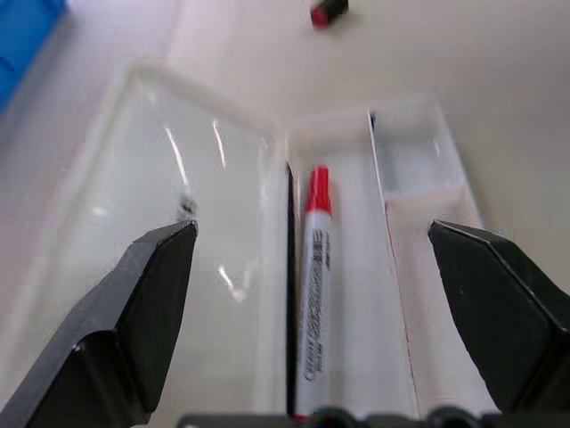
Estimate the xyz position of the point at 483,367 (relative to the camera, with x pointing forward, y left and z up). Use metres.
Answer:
(0.076, -0.044, -0.033)

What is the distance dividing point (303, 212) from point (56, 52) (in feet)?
1.263

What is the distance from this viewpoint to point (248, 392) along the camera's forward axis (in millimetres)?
136

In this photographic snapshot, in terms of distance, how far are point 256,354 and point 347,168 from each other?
10.6cm

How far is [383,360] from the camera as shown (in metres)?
0.140

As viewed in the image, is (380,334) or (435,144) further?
(435,144)

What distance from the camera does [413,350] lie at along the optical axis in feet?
0.457

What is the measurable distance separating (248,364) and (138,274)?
0.089m

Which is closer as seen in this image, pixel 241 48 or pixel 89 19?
pixel 241 48

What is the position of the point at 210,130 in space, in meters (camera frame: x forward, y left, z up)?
(0.181, 0.038, 0.044)

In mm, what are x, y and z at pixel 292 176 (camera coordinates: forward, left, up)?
(194, -4, 22)

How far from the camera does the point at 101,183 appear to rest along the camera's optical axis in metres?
0.133

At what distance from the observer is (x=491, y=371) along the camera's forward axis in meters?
0.073

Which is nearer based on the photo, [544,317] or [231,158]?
[544,317]

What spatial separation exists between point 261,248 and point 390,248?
6.1 centimetres

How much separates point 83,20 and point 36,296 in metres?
0.443

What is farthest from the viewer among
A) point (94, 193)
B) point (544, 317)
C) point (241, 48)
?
point (241, 48)

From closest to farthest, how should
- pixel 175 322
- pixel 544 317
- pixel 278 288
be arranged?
1. pixel 544 317
2. pixel 175 322
3. pixel 278 288

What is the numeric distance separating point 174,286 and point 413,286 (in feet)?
0.353

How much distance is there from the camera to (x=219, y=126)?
18.6 centimetres

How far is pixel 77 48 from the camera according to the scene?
1.254ft

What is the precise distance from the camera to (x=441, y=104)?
0.202 m

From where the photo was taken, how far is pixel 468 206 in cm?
15.9
